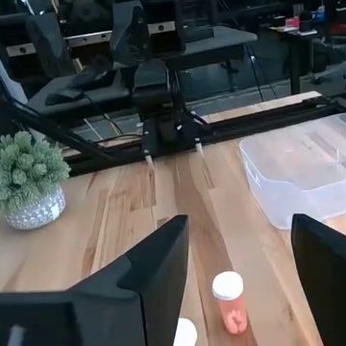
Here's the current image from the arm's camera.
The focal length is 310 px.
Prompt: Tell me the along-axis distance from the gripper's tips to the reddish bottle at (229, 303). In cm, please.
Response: Roughly 10.0 centimeters.

